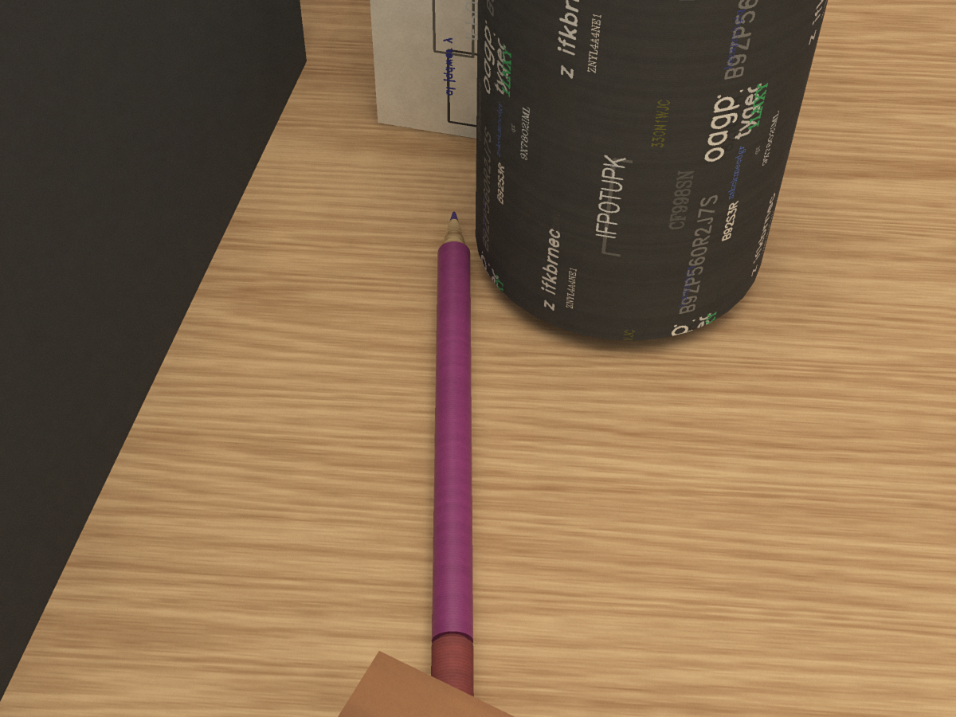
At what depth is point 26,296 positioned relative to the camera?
0.720 feet

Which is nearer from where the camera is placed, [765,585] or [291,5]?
[765,585]

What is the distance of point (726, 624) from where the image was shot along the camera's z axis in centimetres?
24.6

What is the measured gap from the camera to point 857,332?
0.29 meters

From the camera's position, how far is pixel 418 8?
311mm

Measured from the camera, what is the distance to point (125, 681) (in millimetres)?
237

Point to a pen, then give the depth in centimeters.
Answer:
(453,469), 25.9 centimeters

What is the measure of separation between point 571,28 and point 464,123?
108 mm

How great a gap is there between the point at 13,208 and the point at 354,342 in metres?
0.10

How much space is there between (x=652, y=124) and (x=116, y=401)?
0.12 metres

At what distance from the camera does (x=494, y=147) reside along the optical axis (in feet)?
0.88

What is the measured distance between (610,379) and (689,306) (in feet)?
0.08

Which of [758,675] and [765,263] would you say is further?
[765,263]

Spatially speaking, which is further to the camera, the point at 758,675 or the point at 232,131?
the point at 232,131

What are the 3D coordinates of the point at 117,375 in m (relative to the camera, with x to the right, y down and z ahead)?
(-0.075, 0.004, 0.263)

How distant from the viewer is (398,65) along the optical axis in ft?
1.07

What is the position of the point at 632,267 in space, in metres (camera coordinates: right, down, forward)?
(0.033, -0.019, 0.267)

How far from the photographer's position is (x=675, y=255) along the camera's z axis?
265 mm
